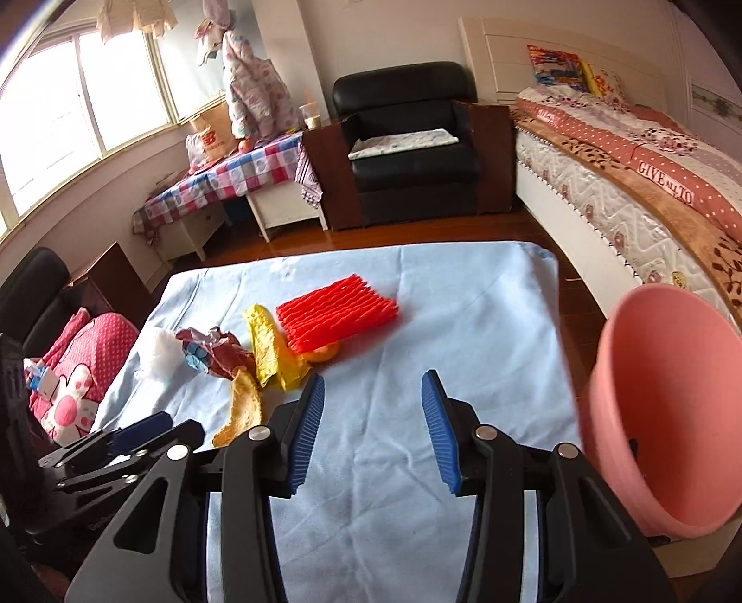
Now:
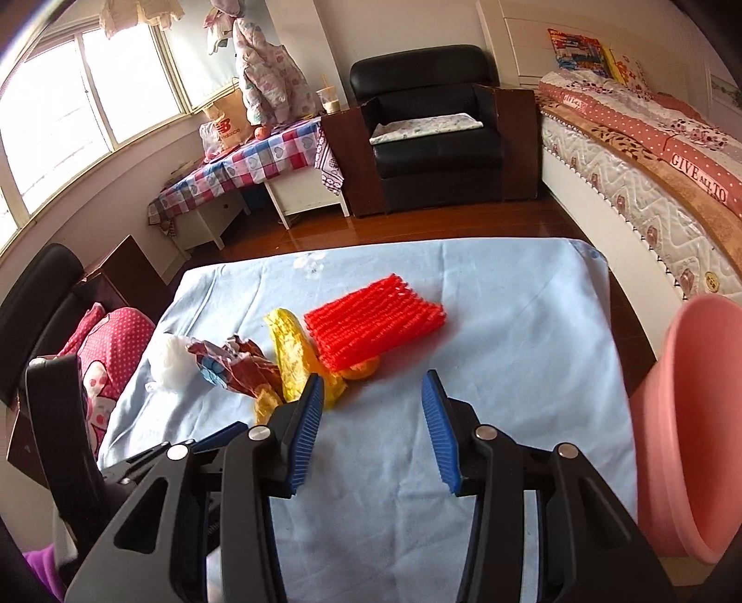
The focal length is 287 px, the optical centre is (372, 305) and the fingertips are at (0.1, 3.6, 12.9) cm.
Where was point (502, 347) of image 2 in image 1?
[449, 334]
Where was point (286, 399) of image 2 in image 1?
[259, 379]
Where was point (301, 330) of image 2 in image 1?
[274, 322]
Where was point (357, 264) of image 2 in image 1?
[326, 268]
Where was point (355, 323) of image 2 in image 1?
[318, 313]
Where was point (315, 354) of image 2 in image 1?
[285, 341]
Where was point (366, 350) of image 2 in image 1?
[326, 336]
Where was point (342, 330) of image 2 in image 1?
[306, 319]
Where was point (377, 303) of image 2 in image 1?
[339, 297]
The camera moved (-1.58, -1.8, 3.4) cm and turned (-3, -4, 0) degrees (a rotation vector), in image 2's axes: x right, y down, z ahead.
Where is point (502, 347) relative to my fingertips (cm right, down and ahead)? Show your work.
Same point in image 1: (449, 334)
Lens distortion: too large to triangulate
Depth ≈ 19.3 cm
Right of the camera ≈ 9.5 cm
Down from the camera ≈ 3.0 cm
Offset = (right, down, depth) - fingertips = (9.5, 3.0, 19.3) - (0.1, 3.6, 12.9) = (9.4, -0.6, 6.4) cm
Would closing now pinch that exact spot? no
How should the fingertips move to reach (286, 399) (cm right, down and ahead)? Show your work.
Same point in image 1: (259, 379)
Lens distortion: small
Corrected for the turn = (259, 379) rotated by (3, 4, 0) degrees = (283, 362)
Parallax in y = 362 - 399 = -37 px
Pixels from centre = 362 - 305 = 57 px
Depth = (focal length · move down - pixels from centre · move ahead) / parallax = (287 · (-1.8) - 57 · 3.4) / (-37) = (-516.6 - 193.8) / (-37) = -710.4 / (-37) = 19.2 cm
Right of the camera ≈ -6.2 cm
Down from the camera ≈ 6.7 cm
Offset = (right, down, depth) - fingertips = (-6.2, 6.7, 19.2) - (0.1, 3.6, 12.9) = (-6.3, 3.1, 6.3) cm
Would closing now pinch that exact spot? no
